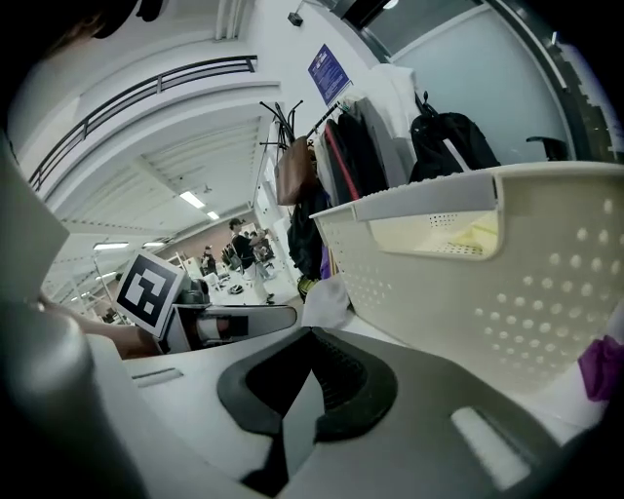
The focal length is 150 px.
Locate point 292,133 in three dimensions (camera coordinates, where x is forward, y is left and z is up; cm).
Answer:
(74.6, 11.9, 73.0)

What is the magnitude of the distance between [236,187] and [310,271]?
13.590 ft

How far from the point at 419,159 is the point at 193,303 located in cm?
64.5

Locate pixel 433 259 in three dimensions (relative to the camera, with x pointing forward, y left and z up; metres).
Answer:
(0.066, -0.066, -0.003)

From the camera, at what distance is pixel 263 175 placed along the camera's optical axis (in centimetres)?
316.9

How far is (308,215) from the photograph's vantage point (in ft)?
2.474

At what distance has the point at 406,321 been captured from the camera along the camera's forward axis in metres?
0.107

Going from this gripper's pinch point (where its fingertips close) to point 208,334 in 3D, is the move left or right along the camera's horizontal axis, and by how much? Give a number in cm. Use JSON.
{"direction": "left", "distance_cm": 9.3}

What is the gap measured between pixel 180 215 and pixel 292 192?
444.5cm

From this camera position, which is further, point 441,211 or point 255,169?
point 255,169

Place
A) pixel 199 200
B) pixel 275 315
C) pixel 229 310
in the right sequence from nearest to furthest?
1. pixel 229 310
2. pixel 275 315
3. pixel 199 200

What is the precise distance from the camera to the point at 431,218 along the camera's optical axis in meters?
0.310

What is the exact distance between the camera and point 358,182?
24.46 inches

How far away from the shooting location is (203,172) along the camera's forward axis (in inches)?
91.96

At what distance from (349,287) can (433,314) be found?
0.317 feet

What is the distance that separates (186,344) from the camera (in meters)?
0.088

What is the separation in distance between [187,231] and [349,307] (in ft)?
18.142

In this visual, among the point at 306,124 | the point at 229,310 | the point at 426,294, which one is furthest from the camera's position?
the point at 306,124

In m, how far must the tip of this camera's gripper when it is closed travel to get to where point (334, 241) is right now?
0.083

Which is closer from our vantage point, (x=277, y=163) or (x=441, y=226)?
(x=441, y=226)

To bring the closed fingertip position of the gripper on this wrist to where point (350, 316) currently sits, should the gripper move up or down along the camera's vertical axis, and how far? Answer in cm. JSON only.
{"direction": "down", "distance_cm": 3.1}

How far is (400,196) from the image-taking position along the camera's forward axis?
6.4 centimetres

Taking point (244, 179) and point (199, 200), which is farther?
point (244, 179)

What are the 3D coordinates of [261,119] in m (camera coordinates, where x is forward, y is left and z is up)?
(1.672, 0.736, 1.979)

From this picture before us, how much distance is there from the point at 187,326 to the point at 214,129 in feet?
8.532

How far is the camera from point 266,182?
1761 millimetres

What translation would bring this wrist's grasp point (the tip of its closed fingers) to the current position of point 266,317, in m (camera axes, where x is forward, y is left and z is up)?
(0.040, 0.041, -0.015)
